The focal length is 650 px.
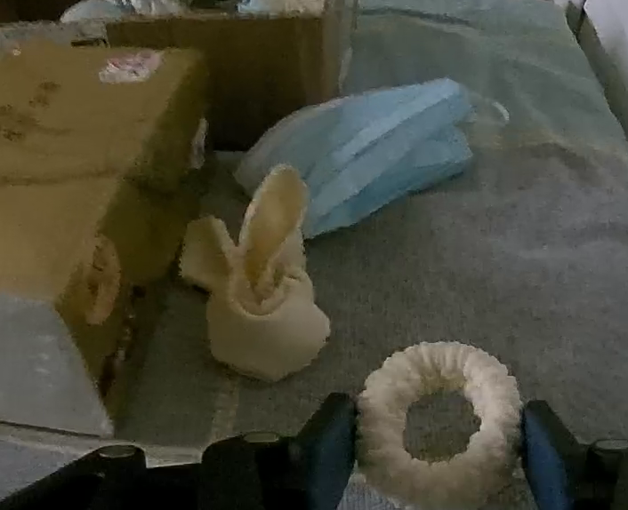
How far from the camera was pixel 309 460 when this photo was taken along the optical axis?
0.10 m

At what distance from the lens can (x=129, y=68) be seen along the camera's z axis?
0.736 feet

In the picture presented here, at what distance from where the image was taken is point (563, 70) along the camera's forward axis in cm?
33.4

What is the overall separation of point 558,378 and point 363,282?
70 mm

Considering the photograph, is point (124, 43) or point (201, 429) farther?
point (124, 43)

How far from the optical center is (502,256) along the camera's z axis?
222mm

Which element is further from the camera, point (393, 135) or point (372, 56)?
point (372, 56)

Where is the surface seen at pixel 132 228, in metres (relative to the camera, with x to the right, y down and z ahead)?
(-0.054, -0.008, 0.191)

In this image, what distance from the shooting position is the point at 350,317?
21.0 cm

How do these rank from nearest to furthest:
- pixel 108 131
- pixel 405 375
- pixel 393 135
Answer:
1. pixel 405 375
2. pixel 108 131
3. pixel 393 135

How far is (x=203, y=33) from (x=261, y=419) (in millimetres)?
147

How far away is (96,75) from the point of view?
0.22 m

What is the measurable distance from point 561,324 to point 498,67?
0.18m

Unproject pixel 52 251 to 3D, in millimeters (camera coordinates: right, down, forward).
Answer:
(-66, -1, 159)

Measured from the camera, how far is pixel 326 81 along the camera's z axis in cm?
26.3

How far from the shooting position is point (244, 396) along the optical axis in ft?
0.64

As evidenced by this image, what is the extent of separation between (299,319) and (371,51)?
0.677 feet

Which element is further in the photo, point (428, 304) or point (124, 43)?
point (124, 43)

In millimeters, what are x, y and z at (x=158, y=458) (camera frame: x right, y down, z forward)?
(-46, 57, 180)

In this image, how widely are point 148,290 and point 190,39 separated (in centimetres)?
10.2

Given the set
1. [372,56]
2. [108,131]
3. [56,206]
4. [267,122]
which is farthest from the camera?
[372,56]

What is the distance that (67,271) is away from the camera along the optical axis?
155mm

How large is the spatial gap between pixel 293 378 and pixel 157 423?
4.3 cm
